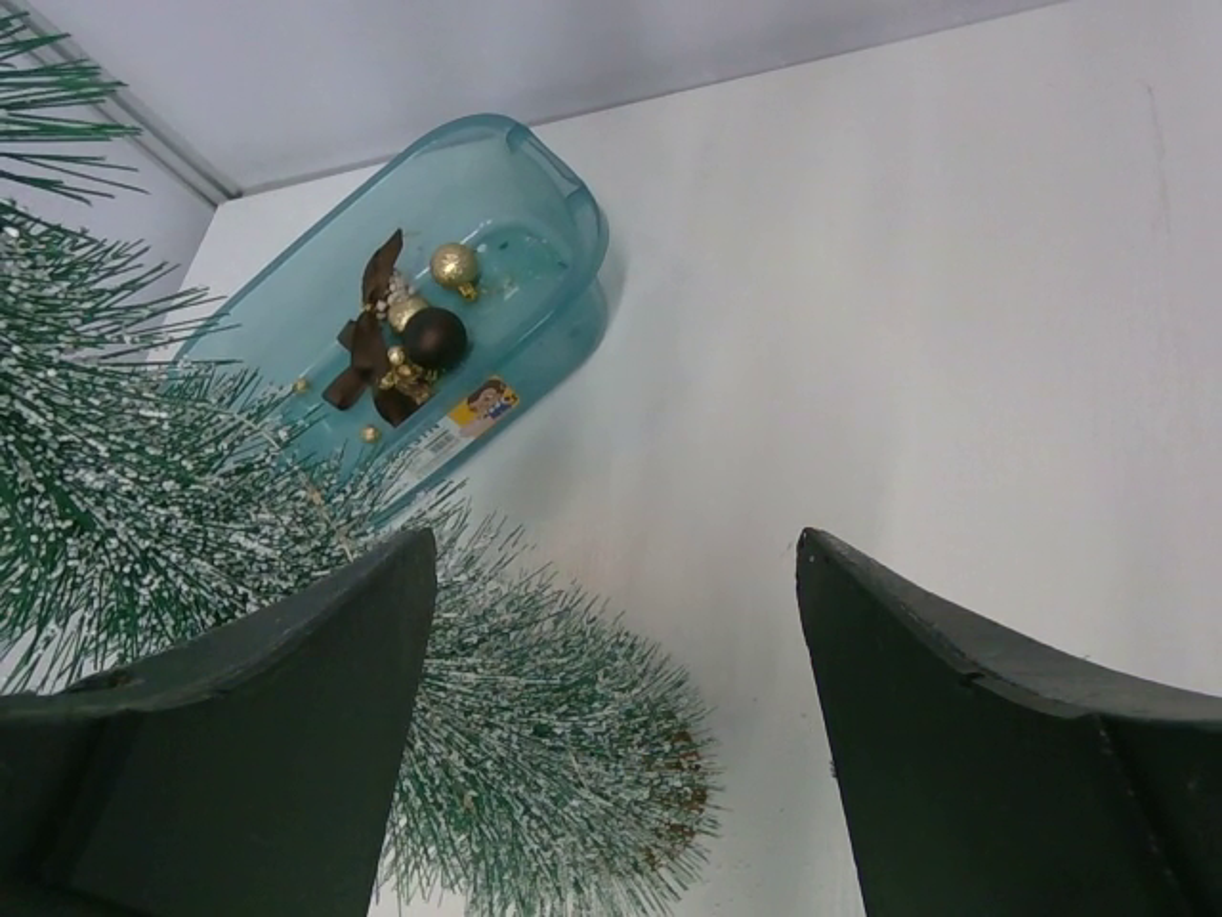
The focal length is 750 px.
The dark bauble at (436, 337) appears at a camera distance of 21.4 inches.
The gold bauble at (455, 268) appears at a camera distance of 23.0 inches.
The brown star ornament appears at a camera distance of 22.5 inches.
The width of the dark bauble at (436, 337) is 1.9 inches.
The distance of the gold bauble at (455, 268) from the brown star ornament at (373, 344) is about 3.4 inches.
